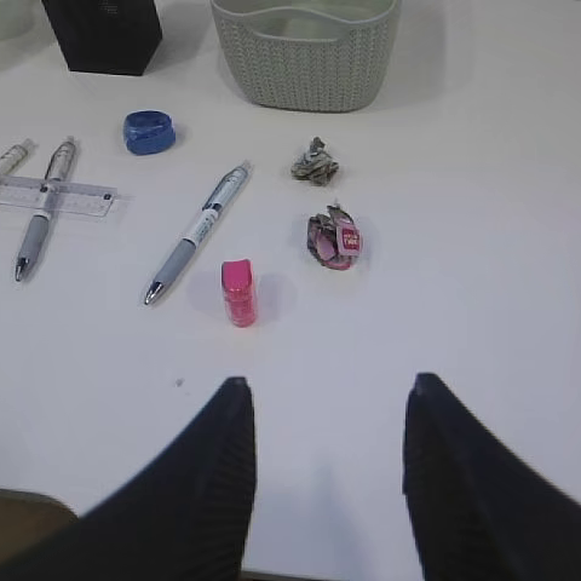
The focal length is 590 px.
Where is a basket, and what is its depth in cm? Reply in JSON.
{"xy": [310, 55], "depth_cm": 47.3}
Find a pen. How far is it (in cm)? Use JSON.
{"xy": [229, 187], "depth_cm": 46.1}
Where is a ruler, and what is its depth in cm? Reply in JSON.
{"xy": [73, 199], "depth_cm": 45.4}
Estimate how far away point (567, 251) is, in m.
0.428
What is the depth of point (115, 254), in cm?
43.0
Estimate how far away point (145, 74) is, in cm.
56.9
